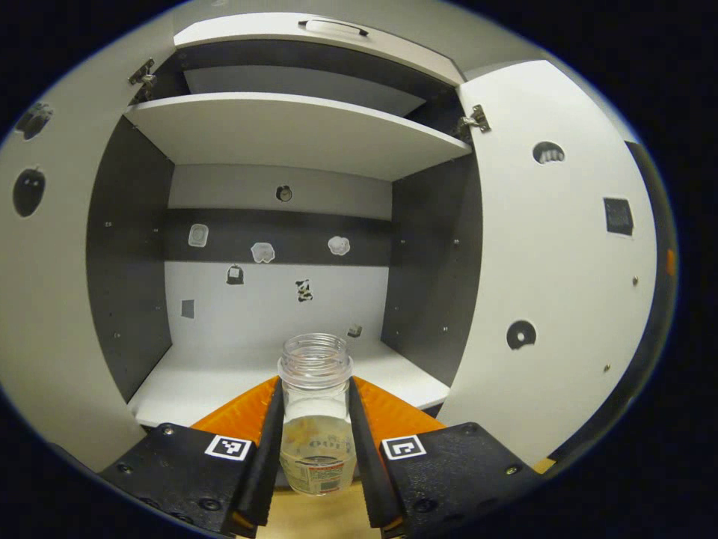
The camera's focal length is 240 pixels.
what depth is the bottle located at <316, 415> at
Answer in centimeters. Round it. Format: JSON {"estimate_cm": 11}
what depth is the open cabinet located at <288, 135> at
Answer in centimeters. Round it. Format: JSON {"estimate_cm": 30}
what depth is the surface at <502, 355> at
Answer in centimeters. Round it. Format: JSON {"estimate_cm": 25}
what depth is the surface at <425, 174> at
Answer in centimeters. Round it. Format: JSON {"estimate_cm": 42}
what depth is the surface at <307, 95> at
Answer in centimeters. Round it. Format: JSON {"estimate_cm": 37}
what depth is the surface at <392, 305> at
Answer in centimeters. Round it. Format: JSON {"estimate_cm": 53}
